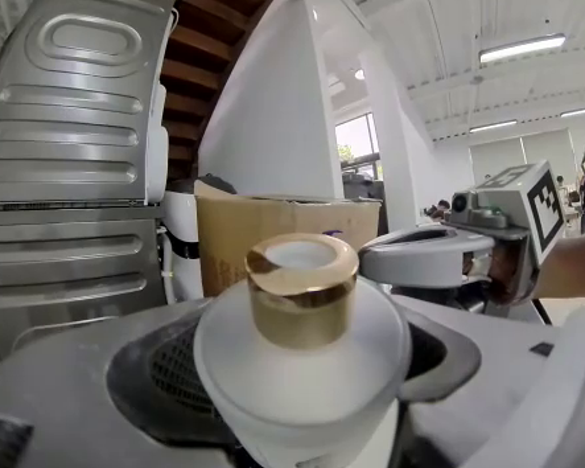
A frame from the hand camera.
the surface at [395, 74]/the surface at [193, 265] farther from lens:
The surface at [395, 74].
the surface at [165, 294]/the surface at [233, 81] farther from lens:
The surface at [233, 81].
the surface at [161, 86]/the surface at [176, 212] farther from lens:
The surface at [176, 212].
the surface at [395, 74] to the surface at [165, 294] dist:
3.426 m.
